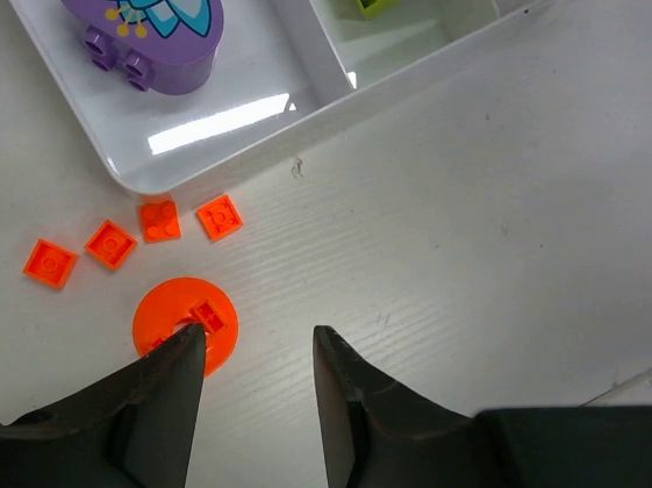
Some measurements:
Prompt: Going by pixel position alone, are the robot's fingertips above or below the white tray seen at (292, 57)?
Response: Below

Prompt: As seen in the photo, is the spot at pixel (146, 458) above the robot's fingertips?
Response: No

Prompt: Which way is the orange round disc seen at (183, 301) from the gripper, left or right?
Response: Left

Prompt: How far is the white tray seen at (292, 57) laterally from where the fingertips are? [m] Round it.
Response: 0.01 meters right

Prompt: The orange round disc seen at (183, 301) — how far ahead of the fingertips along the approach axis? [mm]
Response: 41 millimeters

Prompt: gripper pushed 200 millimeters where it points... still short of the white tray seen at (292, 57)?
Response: No

